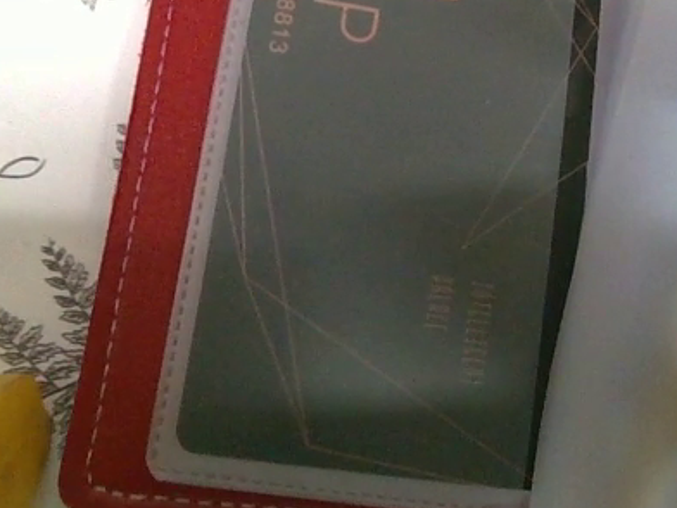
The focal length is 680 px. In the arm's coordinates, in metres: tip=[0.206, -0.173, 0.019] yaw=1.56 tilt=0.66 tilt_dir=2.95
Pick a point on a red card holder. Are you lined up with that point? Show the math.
Red card holder: pixel (106, 481)
Going straight down, the gripper lands at: (374, 398)
Offset right in the picture ≈ -0.036 m
Offset up in the picture ≈ -0.010 m
Picture right, in the arm's axes = (cos(yaw), sin(yaw)) = (cos(1.56), sin(1.56)) = (0.011, 1.000)
Picture up, in the arm's axes = (-sin(yaw), cos(yaw)) = (-1.000, 0.011)
Move = offset right × picture right + offset up × picture up = -0.036 × (0.011, 1.000) + (-0.010) × (-1.000, 0.011) = (0.010, -0.036) m
Target = tip + move = (0.206, -0.173) + (0.010, -0.036) = (0.216, -0.209) m
Length of the move = √(0.010² + (-0.036)²) = 0.037 m
Lined up (within 0.02 m)? 0.037 ≥ 0.02, so no
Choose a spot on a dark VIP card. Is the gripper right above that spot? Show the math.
Dark VIP card: pixel (401, 201)
Going straight down, the gripper lands at: (374, 398)
Offset right in the picture ≈ 0.005 m
Offset up in the picture ≈ 0.028 m
Picture right, in the arm's axes = (cos(yaw), sin(yaw)) = (cos(1.56), sin(1.56)) = (0.011, 1.000)
Picture up, in the arm's axes = (-sin(yaw), cos(yaw)) = (-1.000, 0.011)
Move = offset right × picture right + offset up × picture up = 0.005 × (0.011, 1.000) + 0.028 × (-1.000, 0.011) = (-0.028, 0.005) m
Target = tip + move = (0.206, -0.173) + (-0.028, 0.005) = (0.178, -0.168) m
Length of the move = √((-0.028)² + 0.005²) = 0.028 m
Lined up (within 0.02 m)? 0.028 ≥ 0.02, so no
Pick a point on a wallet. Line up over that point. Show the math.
Wallet: pixel (347, 209)
Going straight down, the gripper lands at: (374, 398)
Offset right in the picture ≈ -0.003 m
Offset up in the picture ≈ 0.027 m
Picture right, in the arm's axes = (cos(yaw), sin(yaw)) = (cos(1.56), sin(1.56)) = (0.011, 1.000)
Picture up, in the arm's axes = (-sin(yaw), cos(yaw)) = (-1.000, 0.011)
Move = offset right × picture right + offset up × picture up = -0.003 × (0.011, 1.000) + 0.027 × (-1.000, 0.011) = (-0.027, -0.003) m
Target = tip + move = (0.206, -0.173) + (-0.027, -0.003) = (0.179, -0.176) m
Length of the move = √((-0.027)² + (-0.003)²) = 0.027 m
Lined up before the move (within 0.02 m)? 0.027 ≥ 0.02, so no
